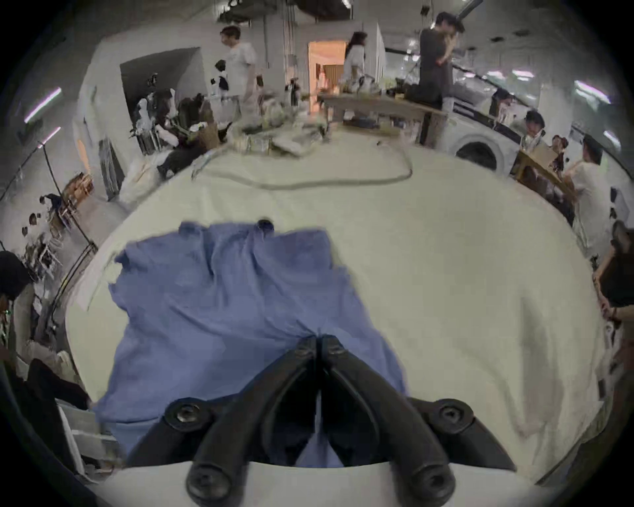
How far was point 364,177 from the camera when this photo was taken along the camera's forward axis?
40.1 cm

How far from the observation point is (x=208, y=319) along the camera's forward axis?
179 mm

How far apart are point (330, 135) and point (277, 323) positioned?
65.9 centimetres

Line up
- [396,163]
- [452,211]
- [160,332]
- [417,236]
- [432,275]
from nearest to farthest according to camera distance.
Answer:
[160,332]
[432,275]
[417,236]
[452,211]
[396,163]

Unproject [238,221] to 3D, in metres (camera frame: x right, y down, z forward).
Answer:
(-0.132, -0.055, 0.296)

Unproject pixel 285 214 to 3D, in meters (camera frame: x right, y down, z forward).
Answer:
(-0.053, -0.067, 0.307)

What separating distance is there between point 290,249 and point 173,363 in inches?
7.96

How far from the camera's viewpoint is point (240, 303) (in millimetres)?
194

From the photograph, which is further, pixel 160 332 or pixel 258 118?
pixel 258 118

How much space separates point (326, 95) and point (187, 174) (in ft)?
3.557

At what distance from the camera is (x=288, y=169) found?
41.9 centimetres

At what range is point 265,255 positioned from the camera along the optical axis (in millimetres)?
233

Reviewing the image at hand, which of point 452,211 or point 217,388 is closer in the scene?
point 217,388

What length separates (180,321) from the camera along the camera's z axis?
0.177 metres

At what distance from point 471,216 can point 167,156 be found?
2.815 m

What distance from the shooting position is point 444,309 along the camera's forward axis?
0.644 feet

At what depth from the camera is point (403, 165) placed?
46.9 cm

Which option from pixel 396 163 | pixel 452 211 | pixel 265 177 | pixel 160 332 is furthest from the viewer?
pixel 396 163

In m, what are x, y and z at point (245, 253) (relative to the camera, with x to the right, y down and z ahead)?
(-0.093, -0.001, 0.233)

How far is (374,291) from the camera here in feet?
0.711

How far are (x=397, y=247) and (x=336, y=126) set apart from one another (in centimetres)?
161.9

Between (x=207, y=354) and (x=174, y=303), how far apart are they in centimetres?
8.5

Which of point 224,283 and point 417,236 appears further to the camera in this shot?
point 417,236
